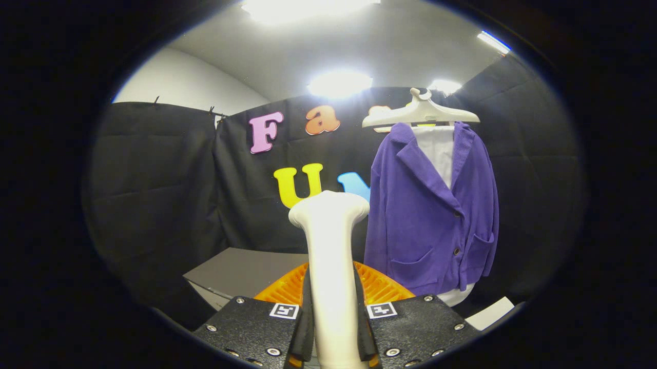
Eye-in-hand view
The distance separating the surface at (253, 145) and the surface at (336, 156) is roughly fifty-six centimetres.
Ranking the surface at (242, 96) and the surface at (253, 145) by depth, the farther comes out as the surface at (242, 96).
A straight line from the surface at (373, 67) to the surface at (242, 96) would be two hundred four centimetres long.
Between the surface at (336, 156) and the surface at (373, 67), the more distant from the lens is the surface at (373, 67).
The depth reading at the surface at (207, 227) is eighty-one centimetres.
